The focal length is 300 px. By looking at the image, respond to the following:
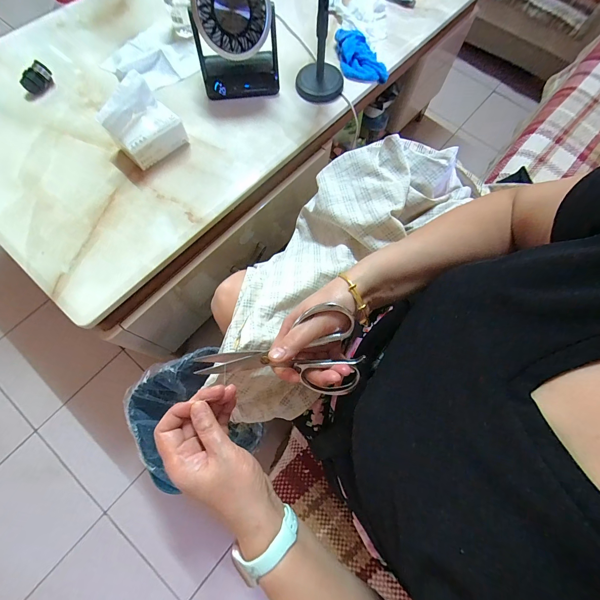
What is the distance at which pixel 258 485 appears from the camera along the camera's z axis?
0.922 feet

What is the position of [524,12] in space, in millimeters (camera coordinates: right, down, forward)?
(914, -1170, 1227)

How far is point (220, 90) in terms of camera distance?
66.2 cm

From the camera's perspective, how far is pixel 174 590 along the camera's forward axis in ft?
2.41

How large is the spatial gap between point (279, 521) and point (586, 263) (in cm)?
32.9

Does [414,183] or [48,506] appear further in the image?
[48,506]

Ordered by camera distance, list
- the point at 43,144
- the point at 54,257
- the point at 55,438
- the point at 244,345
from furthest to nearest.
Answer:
the point at 55,438, the point at 43,144, the point at 54,257, the point at 244,345

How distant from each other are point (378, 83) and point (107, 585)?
139.2 cm

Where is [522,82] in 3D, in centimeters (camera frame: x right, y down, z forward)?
(109.4, -106.9, 147.9)

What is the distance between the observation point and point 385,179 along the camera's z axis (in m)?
0.47

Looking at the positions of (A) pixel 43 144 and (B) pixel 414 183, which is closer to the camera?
(B) pixel 414 183

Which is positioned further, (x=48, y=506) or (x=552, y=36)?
(x=552, y=36)

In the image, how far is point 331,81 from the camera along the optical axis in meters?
0.69

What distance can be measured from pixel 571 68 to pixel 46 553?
2109 millimetres

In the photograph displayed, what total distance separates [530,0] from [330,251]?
5.188 feet

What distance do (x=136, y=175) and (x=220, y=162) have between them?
0.17 m

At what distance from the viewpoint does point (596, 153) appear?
2.528ft

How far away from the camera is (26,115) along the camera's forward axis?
65.1 centimetres

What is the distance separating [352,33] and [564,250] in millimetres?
766

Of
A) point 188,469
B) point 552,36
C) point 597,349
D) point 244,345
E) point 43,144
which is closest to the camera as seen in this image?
point 597,349

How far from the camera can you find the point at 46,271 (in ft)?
1.74

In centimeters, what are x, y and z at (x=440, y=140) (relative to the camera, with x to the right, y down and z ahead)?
(64.2, -72.7, 137.7)

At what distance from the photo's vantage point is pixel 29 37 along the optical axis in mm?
718
